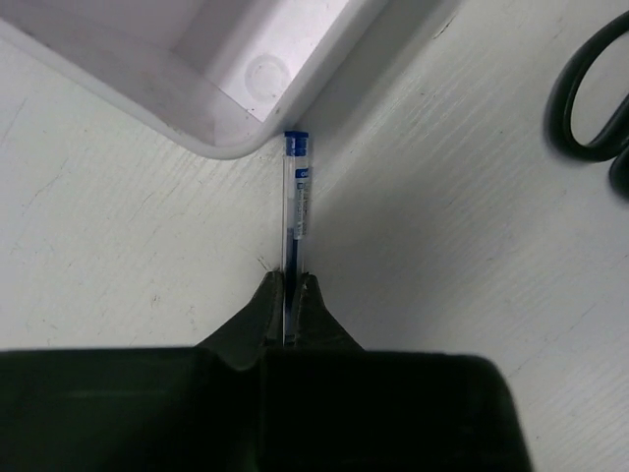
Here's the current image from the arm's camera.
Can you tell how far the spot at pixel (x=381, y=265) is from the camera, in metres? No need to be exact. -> The depth is 0.15 metres.
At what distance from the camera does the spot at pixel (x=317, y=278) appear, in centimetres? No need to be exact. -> Around 15 centimetres.
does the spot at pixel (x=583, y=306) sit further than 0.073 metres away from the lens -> yes
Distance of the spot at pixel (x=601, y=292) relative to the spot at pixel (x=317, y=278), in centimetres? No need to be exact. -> I get 11 centimetres.
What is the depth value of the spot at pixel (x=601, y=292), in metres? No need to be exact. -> Looks like 0.15 metres.
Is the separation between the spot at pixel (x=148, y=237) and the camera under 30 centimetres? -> yes
